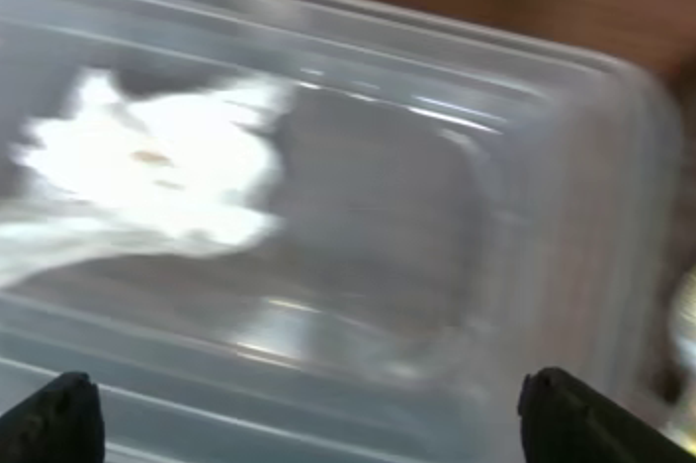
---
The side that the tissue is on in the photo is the left.
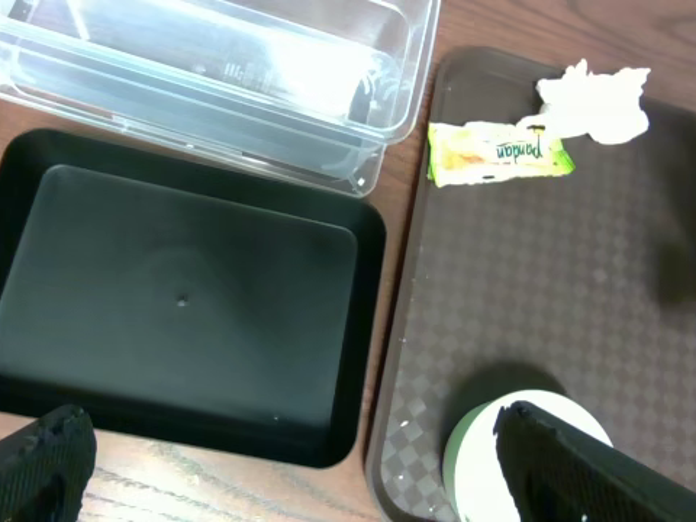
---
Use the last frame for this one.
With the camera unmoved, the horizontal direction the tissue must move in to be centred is left.
